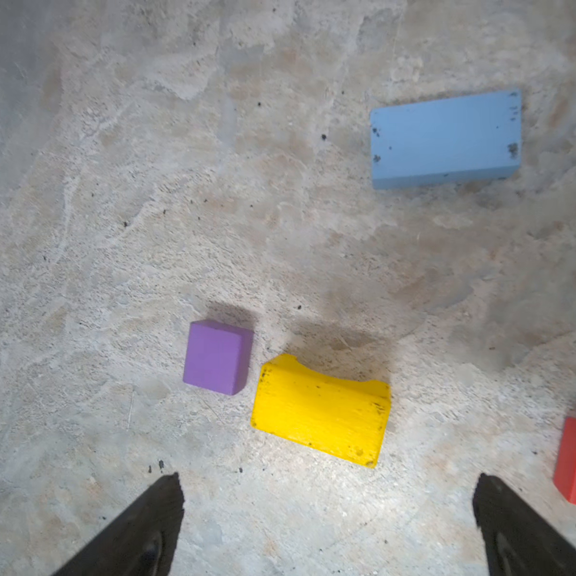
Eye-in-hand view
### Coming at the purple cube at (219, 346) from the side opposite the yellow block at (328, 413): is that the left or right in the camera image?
left

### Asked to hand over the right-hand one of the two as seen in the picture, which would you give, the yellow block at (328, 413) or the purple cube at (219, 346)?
the yellow block

